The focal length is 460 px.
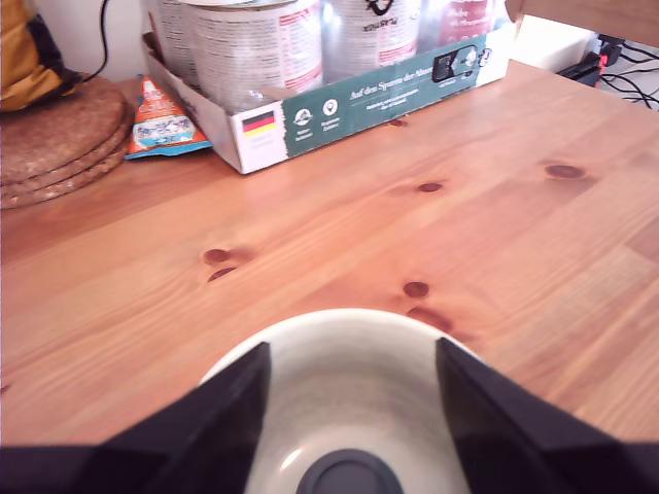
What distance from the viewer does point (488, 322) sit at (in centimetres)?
27.4

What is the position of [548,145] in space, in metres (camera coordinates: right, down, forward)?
(0.193, -0.090, 0.422)

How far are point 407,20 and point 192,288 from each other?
278 mm

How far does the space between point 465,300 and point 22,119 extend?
38.6cm

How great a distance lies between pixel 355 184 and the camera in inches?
14.92

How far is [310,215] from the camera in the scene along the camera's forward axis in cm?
35.0

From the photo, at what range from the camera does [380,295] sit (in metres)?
0.290

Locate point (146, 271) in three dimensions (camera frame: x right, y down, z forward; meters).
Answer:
(-0.123, 0.017, 0.308)

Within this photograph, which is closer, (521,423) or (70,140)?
(521,423)

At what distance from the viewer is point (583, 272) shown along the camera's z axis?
0.997 feet

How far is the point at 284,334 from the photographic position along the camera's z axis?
185mm

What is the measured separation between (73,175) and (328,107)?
0.699 feet

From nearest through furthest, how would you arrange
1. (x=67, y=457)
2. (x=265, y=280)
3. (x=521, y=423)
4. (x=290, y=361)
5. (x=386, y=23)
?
(x=67, y=457), (x=521, y=423), (x=290, y=361), (x=265, y=280), (x=386, y=23)

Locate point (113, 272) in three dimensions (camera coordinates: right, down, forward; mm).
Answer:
(-144, 17, 307)

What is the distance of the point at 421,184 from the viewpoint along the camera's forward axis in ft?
1.241

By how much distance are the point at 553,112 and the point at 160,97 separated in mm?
373

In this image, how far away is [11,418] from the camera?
0.759 feet

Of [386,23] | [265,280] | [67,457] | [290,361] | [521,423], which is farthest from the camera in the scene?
[386,23]

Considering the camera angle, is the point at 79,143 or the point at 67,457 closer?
the point at 67,457

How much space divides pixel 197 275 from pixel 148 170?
0.464 feet

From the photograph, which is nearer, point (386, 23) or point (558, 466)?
point (558, 466)

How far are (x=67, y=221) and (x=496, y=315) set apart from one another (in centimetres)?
30.7

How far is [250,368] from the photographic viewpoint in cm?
11.2
